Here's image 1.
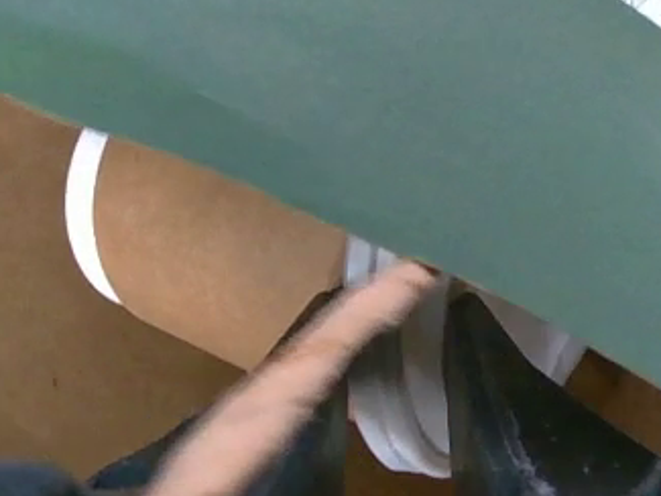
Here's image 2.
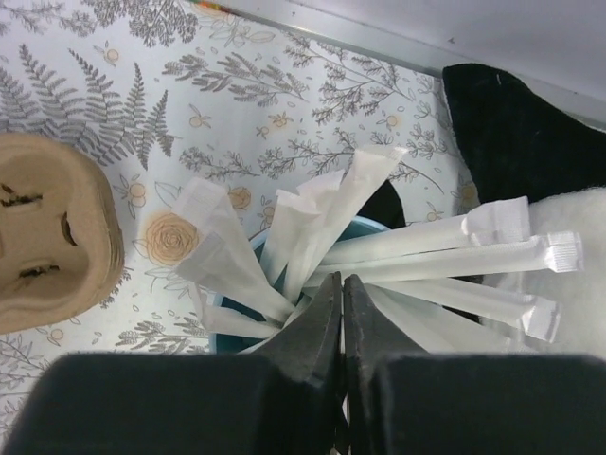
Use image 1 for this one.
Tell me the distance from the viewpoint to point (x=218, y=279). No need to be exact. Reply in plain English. Looking through the camera, point (x=218, y=279) is about 163 mm away.
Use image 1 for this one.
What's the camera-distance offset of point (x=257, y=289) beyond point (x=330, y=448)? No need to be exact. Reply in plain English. Along the optical axis, point (x=257, y=289) is offset behind point (x=330, y=448) by 57 mm.
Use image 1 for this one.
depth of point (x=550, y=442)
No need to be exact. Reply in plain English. Along the camera's viewing axis, point (x=550, y=442) is 84 mm out.
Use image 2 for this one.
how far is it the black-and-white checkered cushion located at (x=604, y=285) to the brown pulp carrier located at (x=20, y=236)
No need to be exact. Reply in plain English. Between the black-and-white checkered cushion located at (x=604, y=285) and the brown pulp carrier located at (x=20, y=236), the distance is 354 mm.
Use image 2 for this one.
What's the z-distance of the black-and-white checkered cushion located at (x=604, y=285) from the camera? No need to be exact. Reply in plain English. The estimated depth of the black-and-white checkered cushion located at (x=604, y=285) from the camera is 218 mm.
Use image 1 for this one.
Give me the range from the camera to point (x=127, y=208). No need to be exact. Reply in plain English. From where the picture was taken, point (x=127, y=208) is about 176 mm away.
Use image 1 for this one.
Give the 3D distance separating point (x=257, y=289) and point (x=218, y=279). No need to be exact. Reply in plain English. Going straight from point (x=257, y=289) to point (x=218, y=279) covers 9 mm.
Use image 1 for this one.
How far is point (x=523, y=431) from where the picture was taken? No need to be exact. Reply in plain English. Point (x=523, y=431) sits 87 mm from the camera.
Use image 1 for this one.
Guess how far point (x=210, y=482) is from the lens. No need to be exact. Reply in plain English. The depth of point (x=210, y=482) is 75 mm.
